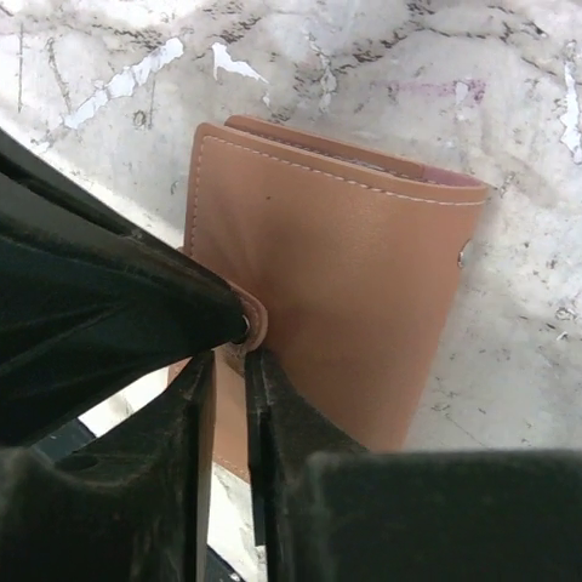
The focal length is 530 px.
**Does the card holder at (347, 268) appear on the left or right relative to the tool tip? Answer in JSON.**
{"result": "right"}

**depth of the card holder at (347, 268)
Use millimeters. Answer in JSON.**
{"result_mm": 123}

